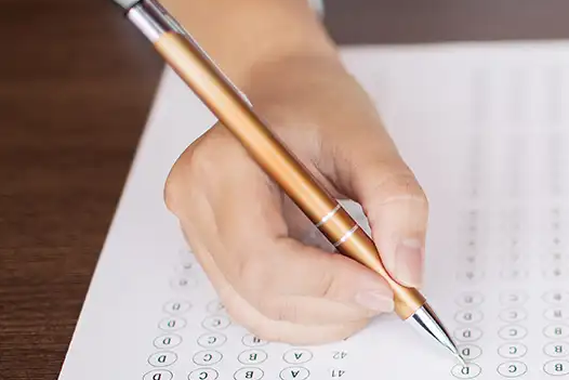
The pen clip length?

0.039m

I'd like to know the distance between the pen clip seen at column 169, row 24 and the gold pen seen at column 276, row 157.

0.044m

